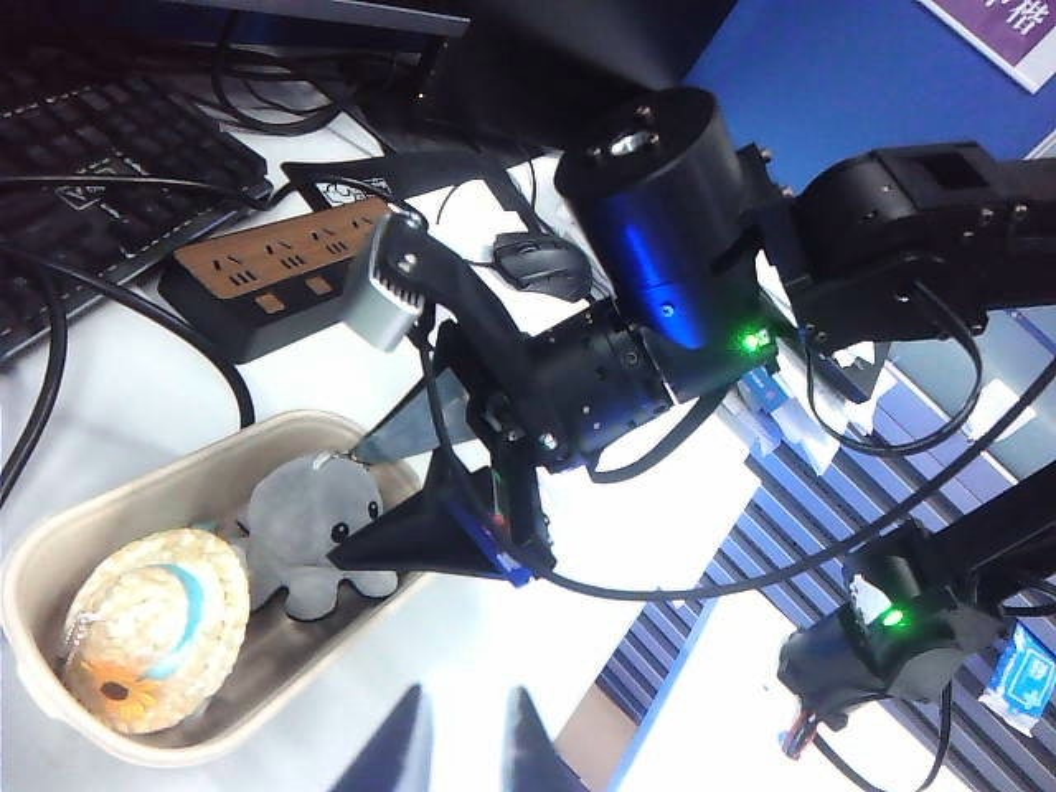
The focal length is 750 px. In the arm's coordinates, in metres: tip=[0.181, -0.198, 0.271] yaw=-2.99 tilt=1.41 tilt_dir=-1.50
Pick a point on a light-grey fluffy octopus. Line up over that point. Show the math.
Light-grey fluffy octopus: at (315, 525)
Going straight down, the gripper lands: below the picture
Error right in the picture ≈ -0.006 m
Error up in the picture ≈ 0.172 m
Picture right, in the arm's axes = (cos(yaw), sin(yaw)) = (cos(-2.99), sin(-2.99)) = (-0.989, -0.151)
Picture up, in the arm's axes = (-sin(yaw), cos(yaw)) = (0.151, -0.989)
Move = error right × picture right + error up × picture up = -0.006 × (-0.989, -0.151) + 0.172 × (0.151, -0.989) = (0.032, -0.169) m
Target = tip + move = (0.181, -0.198) + (0.032, -0.169) = (0.213, -0.367) m
Length of the move = √(0.032² + (-0.169)²) = 0.172 m
Lined up before moving (within 0.02 m)? 0.172 ≥ 0.02, so no
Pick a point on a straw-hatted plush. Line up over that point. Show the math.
Straw-hatted plush: at (157, 619)
Going straight down, the gripper lands: below the picture
Error right in the picture ≈ -0.049 m
Error up in the picture ≈ 0.107 m
Picture right, in the arm's axes = (cos(yaw), sin(yaw)) = (cos(-2.99), sin(-2.99)) = (-0.989, -0.151)
Picture up, in the arm's axes = (-sin(yaw), cos(yaw)) = (0.151, -0.989)
Move = error right × picture right + error up × picture up = -0.049 × (-0.989, -0.151) + 0.107 × (0.151, -0.989) = (0.065, -0.098) m
Target = tip + move = (0.181, -0.198) + (0.065, -0.098) = (0.246, -0.296) m
Length of the move = √(0.065² + (-0.098)²) = 0.118 m
Lined up before moving (within 0.02 m)? 0.118 ≥ 0.02, so no
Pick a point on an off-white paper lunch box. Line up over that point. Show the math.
Off-white paper lunch box: at (75, 535)
Going straight down, the gripper lands: below the picture
Error right in the picture ≈ -0.091 m
Error up in the picture ≈ 0.139 m
Picture right, in the arm's axes = (cos(yaw), sin(yaw)) = (cos(-2.99), sin(-2.99)) = (-0.989, -0.151)
Picture up, in the arm's axes = (-sin(yaw), cos(yaw)) = (0.151, -0.989)
Move = error right × picture right + error up × picture up = -0.091 × (-0.989, -0.151) + 0.139 × (0.151, -0.989) = (0.111, -0.124) m
Target = tip + move = (0.181, -0.198) + (0.111, -0.124) = (0.292, -0.322) m
Length of the move = √(0.111² + (-0.124)²) = 0.166 m
Lined up before moving (within 0.02 m)? 0.166 ≥ 0.02, so no
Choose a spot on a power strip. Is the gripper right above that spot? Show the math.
Power strip: at (282, 281)
Going straight down, the gripper lands: below the picture
Error right in the picture ≈ -0.070 m
Error up in the picture ≈ 0.357 m
Picture right, in the arm's axes = (cos(yaw), sin(yaw)) = (cos(-2.99), sin(-2.99)) = (-0.989, -0.151)
Picture up, in the arm's axes = (-sin(yaw), cos(yaw)) = (0.151, -0.989)
Move = error right × picture right + error up × picture up = -0.070 × (-0.989, -0.151) + 0.357 × (0.151, -0.989) = (0.123, -0.343) m
Target = tip + move = (0.181, -0.198) + (0.123, -0.343) = (0.304, -0.541) m
Length of the move = √(0.123² + (-0.343)²) = 0.364 m
Lined up (within 0.02 m)? 0.364 ≥ 0.02, so no
